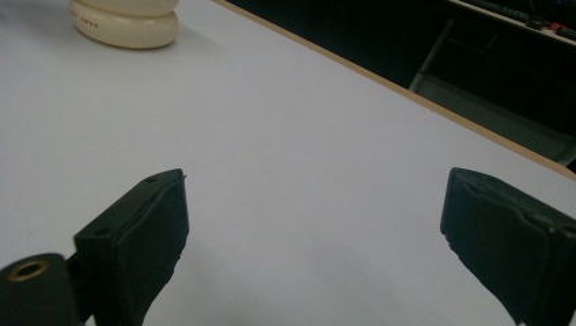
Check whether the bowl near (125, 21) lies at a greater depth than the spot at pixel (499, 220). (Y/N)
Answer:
Y
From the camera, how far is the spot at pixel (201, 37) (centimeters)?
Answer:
37.6 centimeters
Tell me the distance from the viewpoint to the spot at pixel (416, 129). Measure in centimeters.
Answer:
33.2 centimeters
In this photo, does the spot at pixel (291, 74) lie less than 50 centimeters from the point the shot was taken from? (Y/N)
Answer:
Y
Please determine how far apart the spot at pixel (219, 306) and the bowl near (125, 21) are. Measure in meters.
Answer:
0.277 meters
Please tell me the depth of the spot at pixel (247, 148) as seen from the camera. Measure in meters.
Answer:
0.226 meters
